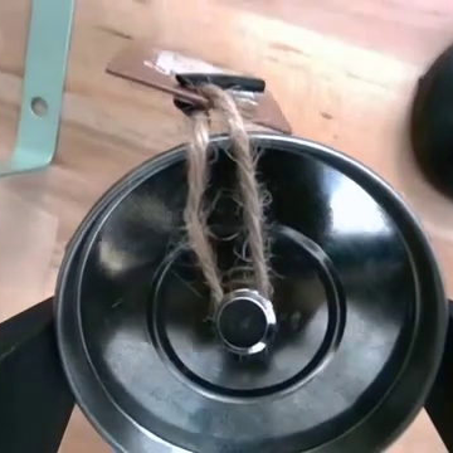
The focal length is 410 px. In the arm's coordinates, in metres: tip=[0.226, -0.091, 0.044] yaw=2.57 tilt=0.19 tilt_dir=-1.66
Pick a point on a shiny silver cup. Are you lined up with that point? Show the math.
Shiny silver cup: at (249, 302)
Where the gripper would land: (249, 296)
Error right in the image: about -0.001 m
Error up in the image: about 0.010 m
Image right, in the arm's axes = (cos(yaw), sin(yaw)) = (cos(2.57), sin(2.57)) = (-0.841, 0.541)
Image up, in the arm's axes = (-sin(yaw), cos(yaw)) = (-0.541, -0.841)
Move = error right * image right + error up * image up = -0.001 * (-0.841, 0.541) + 0.010 * (-0.541, -0.841) = (-0.005, -0.009) m
Goal = tip + move = (0.226, -0.091) + (-0.005, -0.009) = (0.221, -0.100) m
Distance to move = sqrt((-0.005)^2 + (-0.009)^2) = 0.010 m
Lined up (within 0.02 m)? 0.010 < 0.02, so yes
